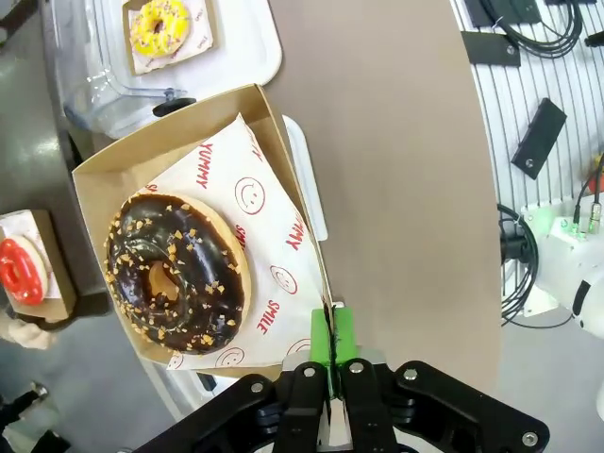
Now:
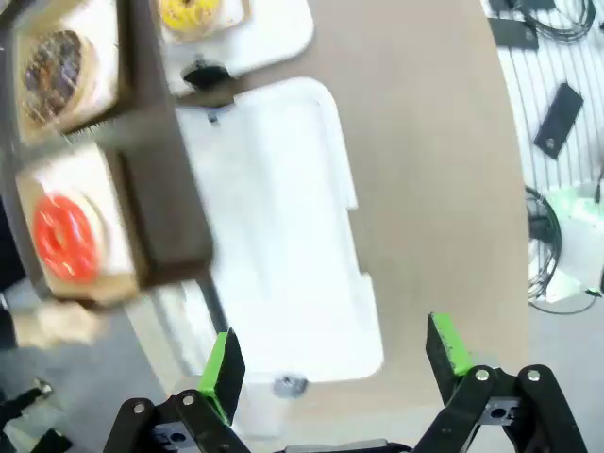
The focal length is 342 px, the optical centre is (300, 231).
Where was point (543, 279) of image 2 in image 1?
[520, 296]
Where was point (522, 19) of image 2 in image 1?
[503, 32]
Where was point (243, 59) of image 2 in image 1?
[211, 90]
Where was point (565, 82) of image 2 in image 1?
[547, 98]
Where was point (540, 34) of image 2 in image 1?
[522, 48]
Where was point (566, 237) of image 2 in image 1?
[543, 256]
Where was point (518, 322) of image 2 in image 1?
[490, 342]
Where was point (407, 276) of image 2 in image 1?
[376, 299]
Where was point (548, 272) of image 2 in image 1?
[525, 289]
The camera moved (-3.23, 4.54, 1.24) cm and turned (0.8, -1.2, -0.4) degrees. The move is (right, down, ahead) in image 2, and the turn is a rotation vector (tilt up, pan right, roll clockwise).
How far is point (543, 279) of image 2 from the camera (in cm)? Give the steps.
Same point in image 1: (520, 296)
Lens distortion: too large to triangulate
Depth by eye ≈ 54.6 cm
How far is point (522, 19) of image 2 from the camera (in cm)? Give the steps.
Same point in image 1: (503, 32)
Lens distortion: too large to triangulate
Depth by eye ≈ 44.0 cm
